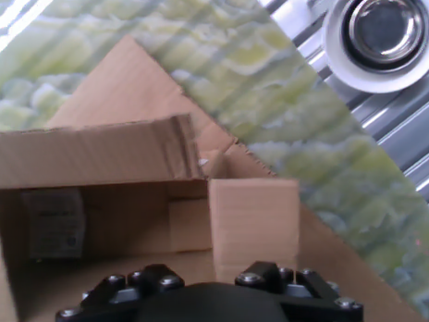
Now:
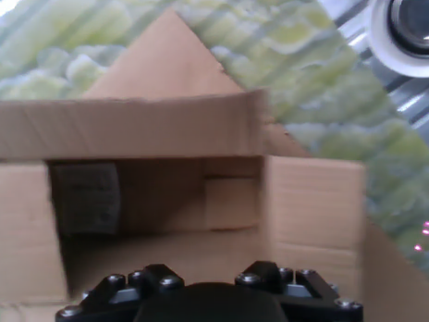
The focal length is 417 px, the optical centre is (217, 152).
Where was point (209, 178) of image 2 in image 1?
[174, 201]
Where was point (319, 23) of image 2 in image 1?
[277, 43]
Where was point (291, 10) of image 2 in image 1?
[249, 32]
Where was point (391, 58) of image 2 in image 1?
[349, 75]
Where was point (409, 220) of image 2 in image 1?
[378, 237]
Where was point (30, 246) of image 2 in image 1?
out of view
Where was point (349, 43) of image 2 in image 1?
[309, 62]
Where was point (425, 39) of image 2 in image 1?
[383, 54]
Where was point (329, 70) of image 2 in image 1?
[289, 89]
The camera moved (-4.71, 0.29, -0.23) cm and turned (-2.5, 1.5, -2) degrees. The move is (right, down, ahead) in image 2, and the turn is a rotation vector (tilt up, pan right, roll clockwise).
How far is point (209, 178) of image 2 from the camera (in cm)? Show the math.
Same point in image 1: (174, 201)
Lens distortion: small
Corrected for the turn = (174, 201) rotated by (2.5, -1.5, 2) degrees = (162, 181)
Shift in x = 162 - 209 = -47 px
Pixels from centre = 162 - 217 = -55 px
Depth = (focal length * move right - pixels from centre * move ahead) / shift = (417 * (-4.71) - (-55) * (-0.23)) / (-47) = (-1964.07 - 12.65) / (-47) = -1976.72 / (-47) = 42.1 cm
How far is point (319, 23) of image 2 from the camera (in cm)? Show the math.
Same point in image 1: (277, 43)
Lens distortion: small
Corrected for the turn = (277, 43) rotated by (2.5, -1.5, 2) degrees = (271, 26)
Shift in x = 271 - 319 = -48 px
Pixels from centre = 271 - 217 = 54 px
Depth = (focal length * move right - pixels from centre * move ahead) / shift = (417 * (-4.71) - 54 * (-0.23)) / (-48) = (-1964.07 - (-12.42)) / (-48) = -1951.65 / (-48) = 40.7 cm
